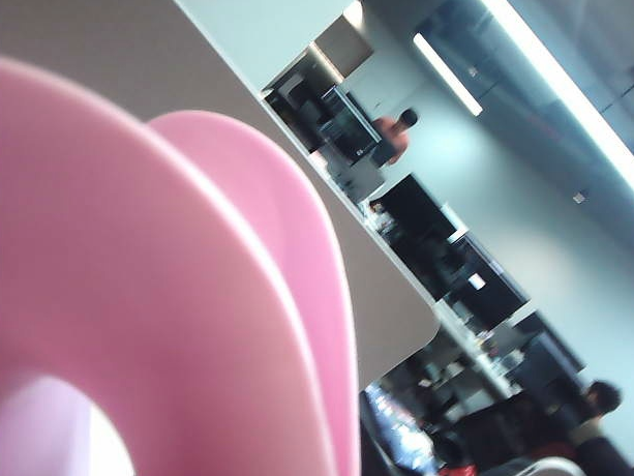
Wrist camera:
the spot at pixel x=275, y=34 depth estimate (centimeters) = 211
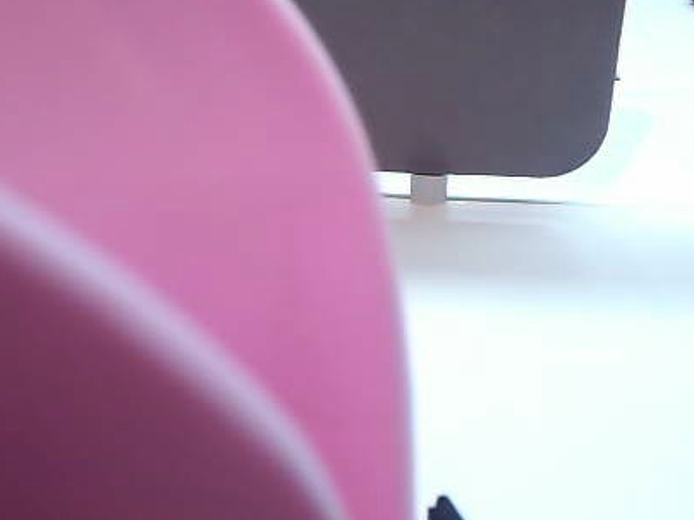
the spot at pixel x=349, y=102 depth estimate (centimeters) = 46
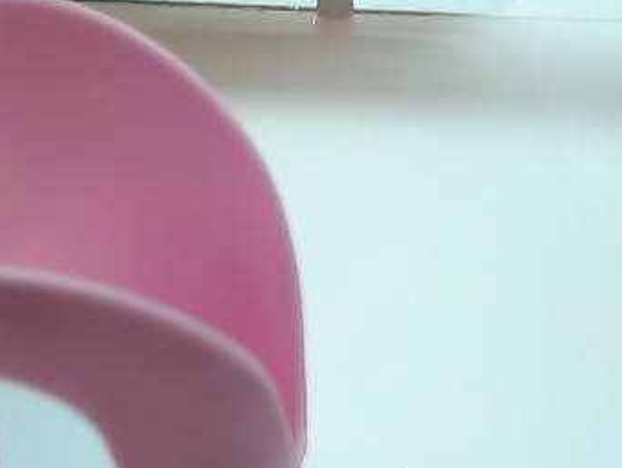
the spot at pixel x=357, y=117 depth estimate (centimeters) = 45
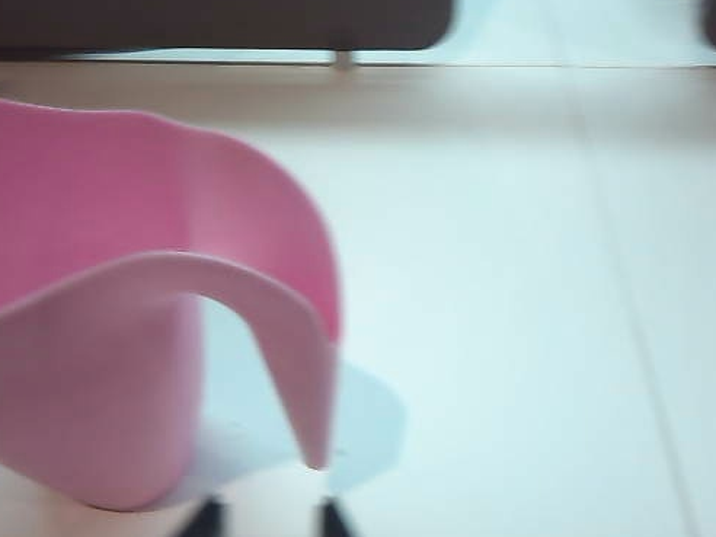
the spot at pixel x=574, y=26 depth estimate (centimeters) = 66
